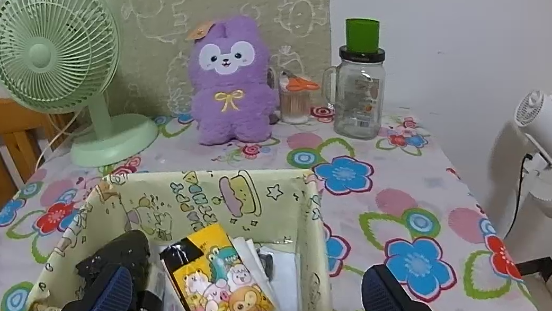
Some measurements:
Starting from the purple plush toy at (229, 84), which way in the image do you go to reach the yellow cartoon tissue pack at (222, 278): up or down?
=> Down.
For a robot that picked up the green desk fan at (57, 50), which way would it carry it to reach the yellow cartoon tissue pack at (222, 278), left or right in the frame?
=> Right.
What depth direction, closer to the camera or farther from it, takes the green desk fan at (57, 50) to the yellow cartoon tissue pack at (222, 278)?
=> Closer.
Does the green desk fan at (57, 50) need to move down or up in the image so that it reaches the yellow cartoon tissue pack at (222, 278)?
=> Down.
